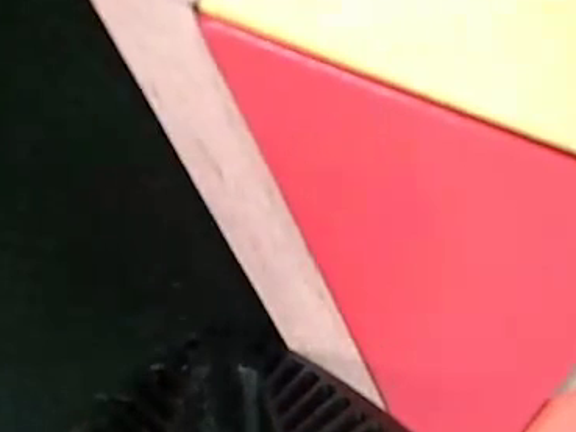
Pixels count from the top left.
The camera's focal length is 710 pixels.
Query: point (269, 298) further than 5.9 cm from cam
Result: yes
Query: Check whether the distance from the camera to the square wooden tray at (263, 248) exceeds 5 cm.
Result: yes
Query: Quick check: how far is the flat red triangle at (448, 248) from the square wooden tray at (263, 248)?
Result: 3.0 cm
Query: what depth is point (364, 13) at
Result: 9.7 cm
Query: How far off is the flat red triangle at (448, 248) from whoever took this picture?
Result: 11.4 cm
